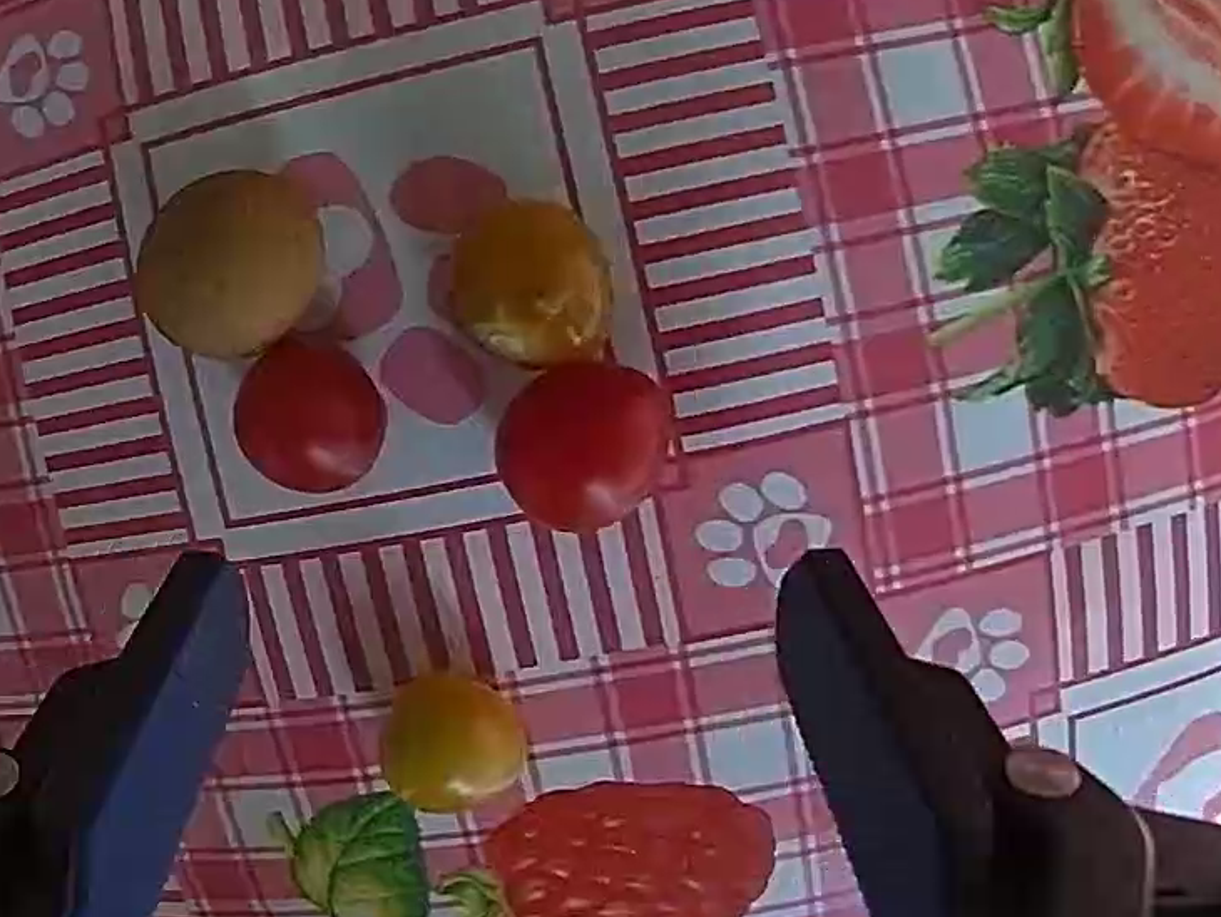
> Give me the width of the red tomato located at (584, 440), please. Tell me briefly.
2.1 centimeters or so.
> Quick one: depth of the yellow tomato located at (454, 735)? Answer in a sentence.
The depth is 13.7 centimeters.
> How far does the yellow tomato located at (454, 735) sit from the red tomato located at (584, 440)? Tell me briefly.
Roughly 4.7 centimeters in a straight line.
